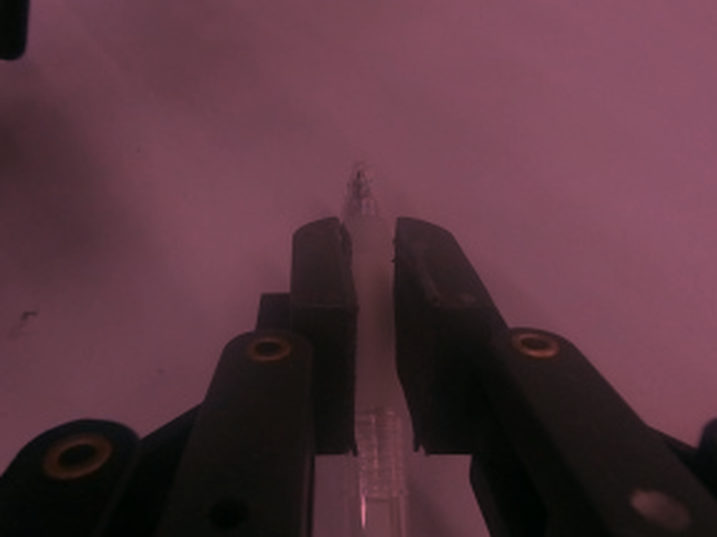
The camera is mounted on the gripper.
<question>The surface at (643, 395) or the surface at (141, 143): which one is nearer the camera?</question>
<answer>surface at (643, 395)</answer>
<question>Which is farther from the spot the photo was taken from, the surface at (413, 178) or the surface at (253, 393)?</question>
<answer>surface at (413, 178)</answer>
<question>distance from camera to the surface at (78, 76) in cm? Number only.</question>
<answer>16.9</answer>
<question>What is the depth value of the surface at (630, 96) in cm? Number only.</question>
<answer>15.8</answer>
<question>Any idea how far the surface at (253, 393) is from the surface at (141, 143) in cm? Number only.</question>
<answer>11.4</answer>
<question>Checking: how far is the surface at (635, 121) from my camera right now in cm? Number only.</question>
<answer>15.4</answer>
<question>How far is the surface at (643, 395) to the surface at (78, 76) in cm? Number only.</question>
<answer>18.0</answer>
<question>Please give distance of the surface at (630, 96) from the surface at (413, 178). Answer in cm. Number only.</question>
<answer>6.9</answer>
